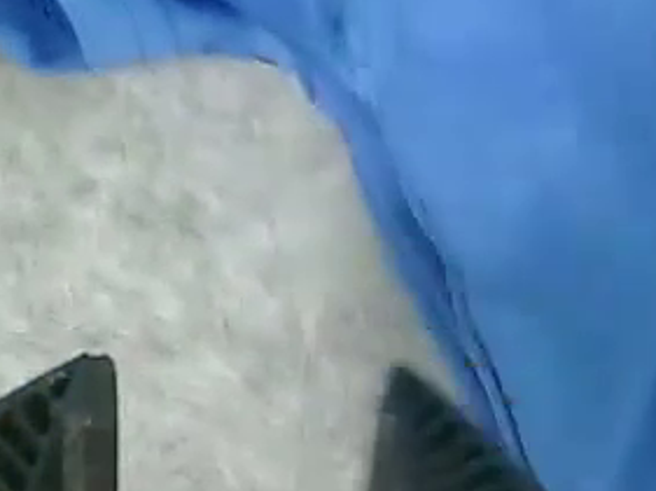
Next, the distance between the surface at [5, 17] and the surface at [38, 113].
2.3 cm
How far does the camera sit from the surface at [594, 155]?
22.3 cm
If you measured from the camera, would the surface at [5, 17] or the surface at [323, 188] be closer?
the surface at [5, 17]
